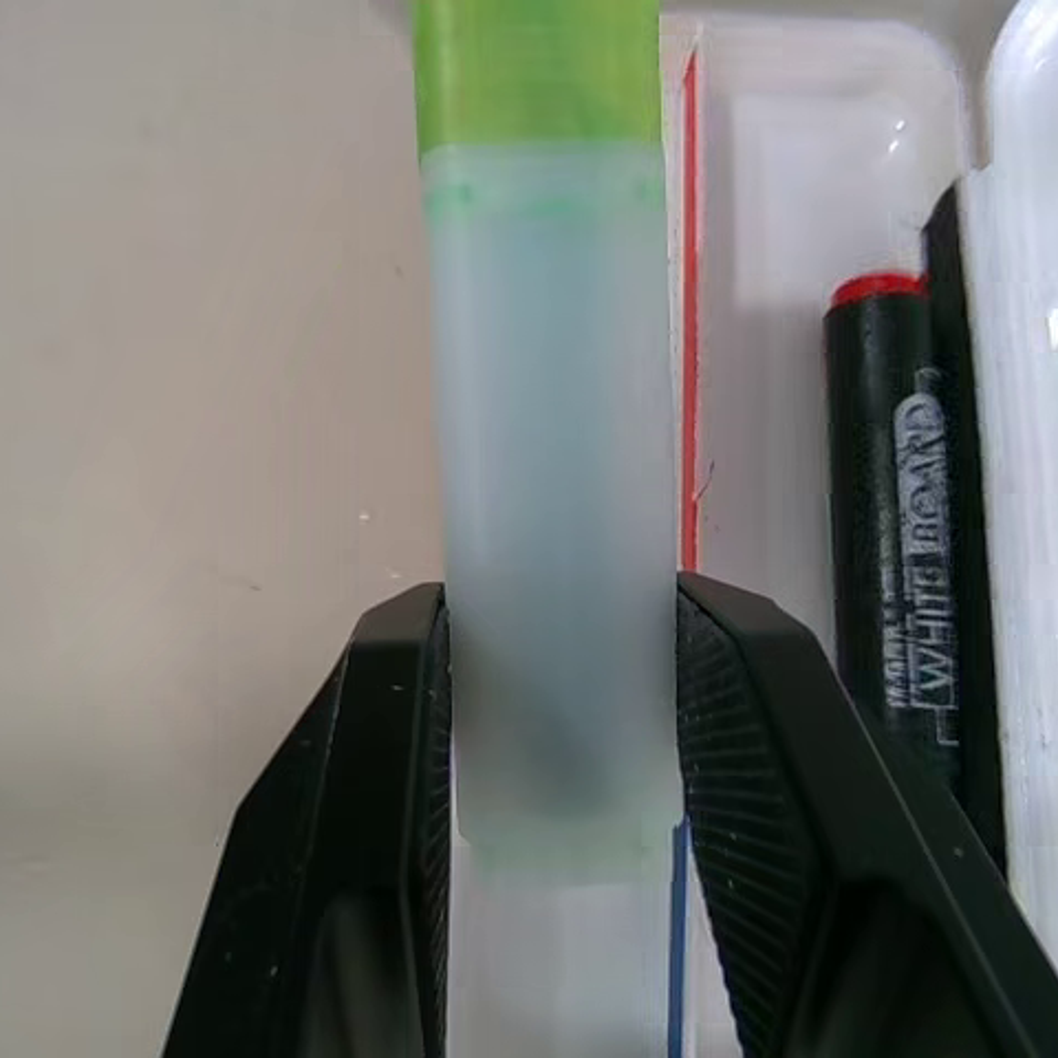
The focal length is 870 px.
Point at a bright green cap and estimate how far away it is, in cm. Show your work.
Position in the image: (512, 71)
Endpoints: (417, 77), (657, 71)
Span in pixels = √((657 − 417)² + (77 − 71)²) = 240 px
True span ≈ 2.3 cm
Distance = focal length × true span ÷ span in pixels = 870 × 2.3 ÷ 240 = 8.3 cm
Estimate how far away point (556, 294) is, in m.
0.083
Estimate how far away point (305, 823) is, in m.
0.062
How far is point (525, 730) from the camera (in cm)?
8.8
